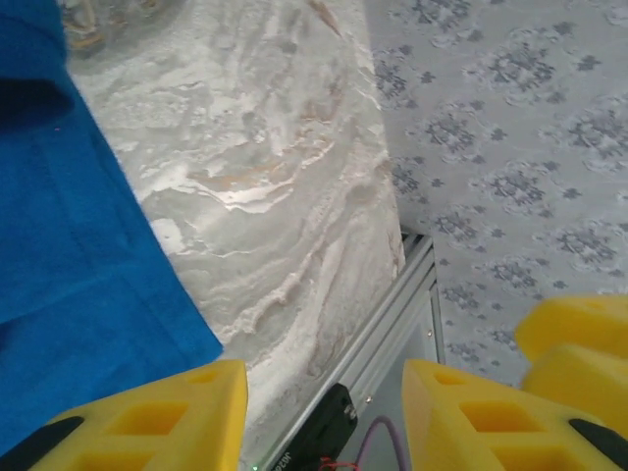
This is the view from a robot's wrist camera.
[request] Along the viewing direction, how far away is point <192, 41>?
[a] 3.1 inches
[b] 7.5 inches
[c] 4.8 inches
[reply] b
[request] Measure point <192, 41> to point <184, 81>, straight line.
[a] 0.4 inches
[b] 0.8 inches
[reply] b
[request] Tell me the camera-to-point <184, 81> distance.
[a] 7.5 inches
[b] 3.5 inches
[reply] a
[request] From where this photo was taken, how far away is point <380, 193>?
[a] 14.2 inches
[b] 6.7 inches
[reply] a
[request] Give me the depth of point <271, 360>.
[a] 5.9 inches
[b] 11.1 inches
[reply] b
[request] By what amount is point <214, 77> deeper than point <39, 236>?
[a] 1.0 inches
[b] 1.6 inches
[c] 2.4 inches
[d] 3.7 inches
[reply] c
